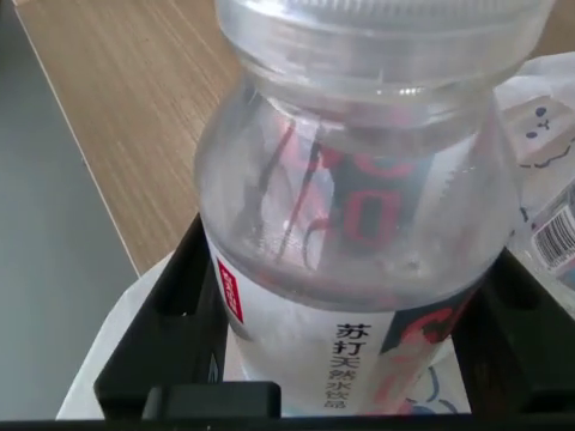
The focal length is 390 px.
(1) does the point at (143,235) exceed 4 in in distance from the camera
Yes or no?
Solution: Yes
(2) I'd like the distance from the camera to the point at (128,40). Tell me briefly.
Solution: 12.5 in, roughly.
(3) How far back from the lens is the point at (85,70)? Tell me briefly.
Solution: About 11.8 in.
